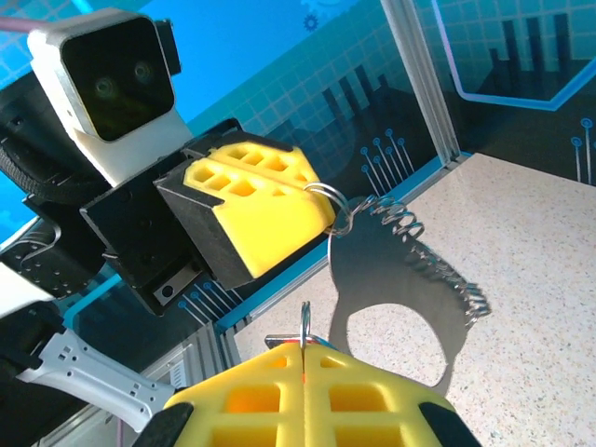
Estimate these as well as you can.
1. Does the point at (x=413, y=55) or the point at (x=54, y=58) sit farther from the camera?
The point at (x=413, y=55) sits farther back.
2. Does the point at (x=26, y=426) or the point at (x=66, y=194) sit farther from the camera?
The point at (x=26, y=426) sits farther back.
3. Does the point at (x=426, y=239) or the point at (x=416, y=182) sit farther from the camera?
The point at (x=416, y=182) sits farther back.
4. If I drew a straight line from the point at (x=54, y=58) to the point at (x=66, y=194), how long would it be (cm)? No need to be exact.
Estimated: 11 cm.
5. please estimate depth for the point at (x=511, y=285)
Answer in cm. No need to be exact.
Roughly 57 cm from the viewpoint.
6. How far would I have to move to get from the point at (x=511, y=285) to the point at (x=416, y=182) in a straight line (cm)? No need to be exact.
It comes to 41 cm.
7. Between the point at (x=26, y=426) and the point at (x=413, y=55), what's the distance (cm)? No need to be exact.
Roughly 126 cm in a straight line.
